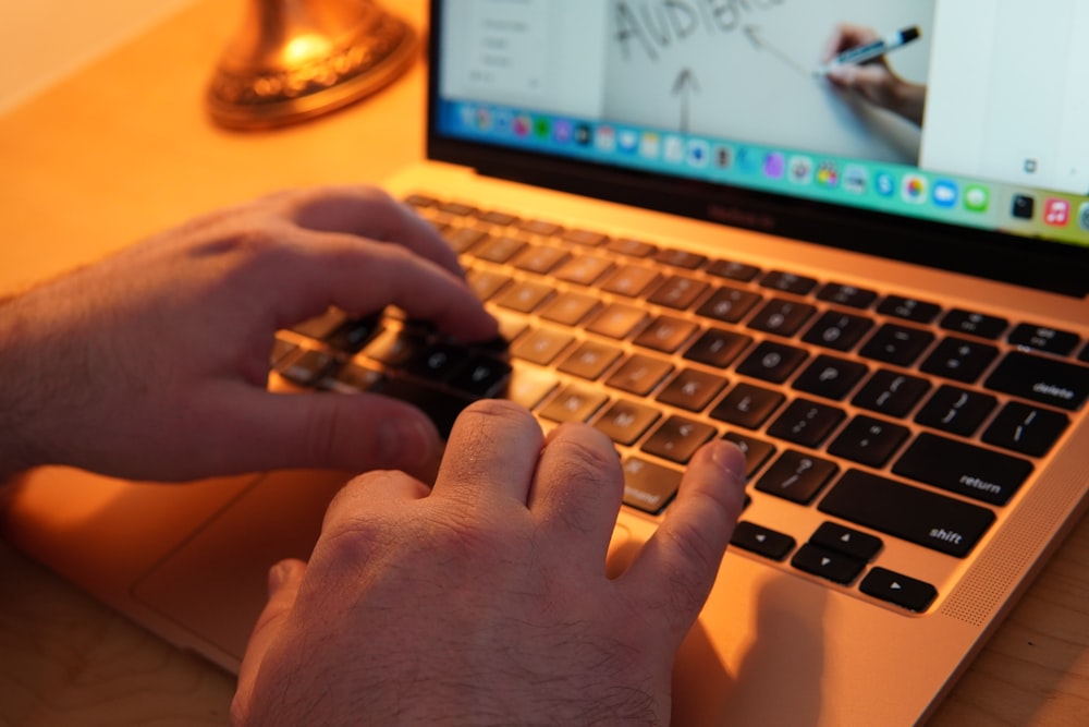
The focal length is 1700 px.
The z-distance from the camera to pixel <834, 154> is 0.485 metres.
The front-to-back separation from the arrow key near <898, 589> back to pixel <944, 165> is 0.084 metres.
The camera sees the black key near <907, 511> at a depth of 0.396 metres.
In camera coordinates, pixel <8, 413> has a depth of 0.457 metres.
